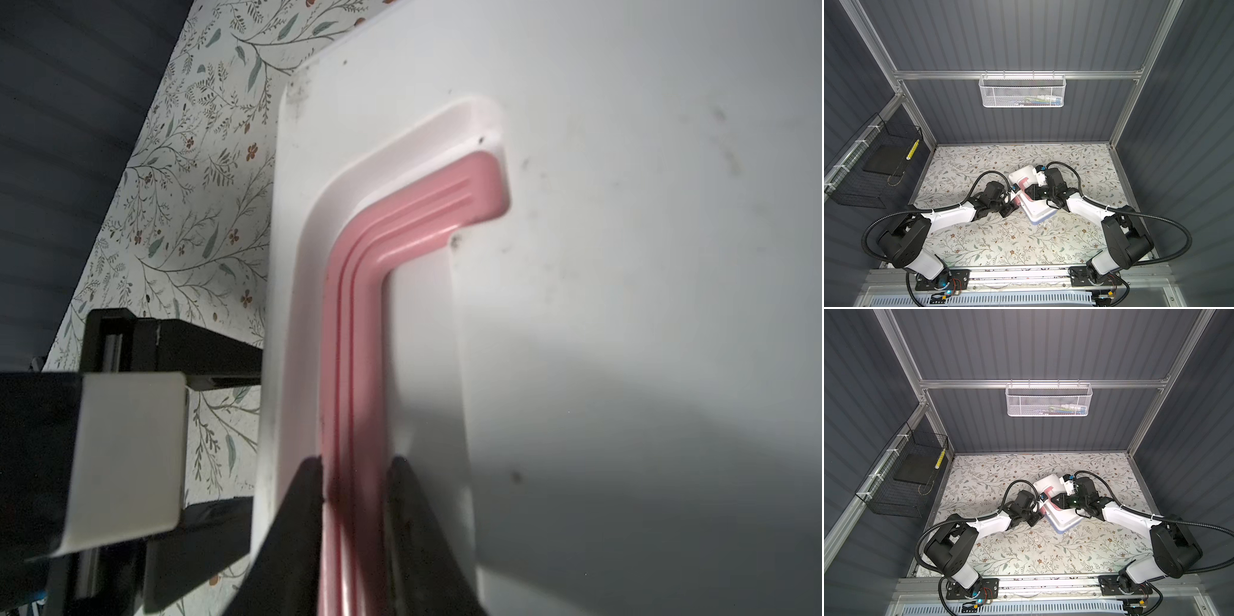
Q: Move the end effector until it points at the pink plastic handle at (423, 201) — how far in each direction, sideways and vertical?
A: 1.8 cm right, 5.3 cm up
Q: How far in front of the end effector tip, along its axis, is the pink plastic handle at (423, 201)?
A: 3.3 cm
